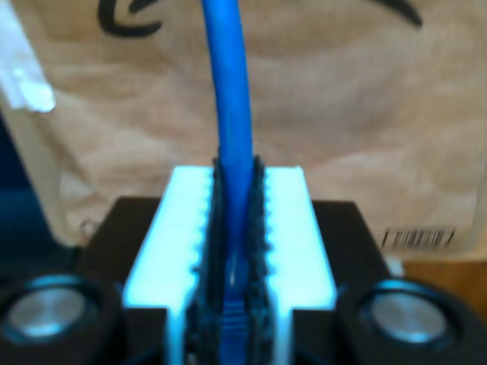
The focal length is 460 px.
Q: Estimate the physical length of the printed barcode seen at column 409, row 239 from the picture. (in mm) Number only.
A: 86
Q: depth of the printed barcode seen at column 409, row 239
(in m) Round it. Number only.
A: 0.59
